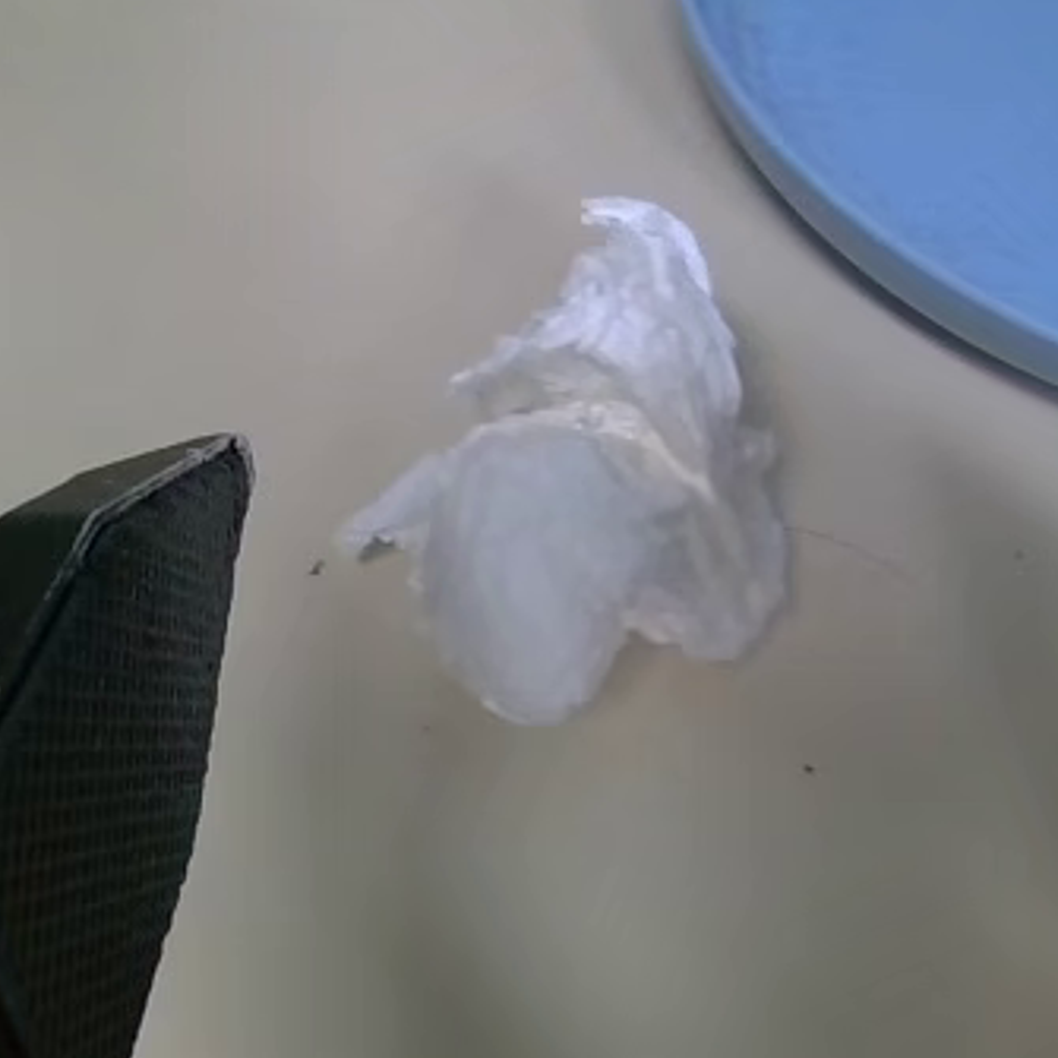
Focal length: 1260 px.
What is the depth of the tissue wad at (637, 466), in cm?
15.1
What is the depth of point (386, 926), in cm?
13.0
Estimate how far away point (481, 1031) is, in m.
0.126
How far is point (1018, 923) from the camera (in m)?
0.138
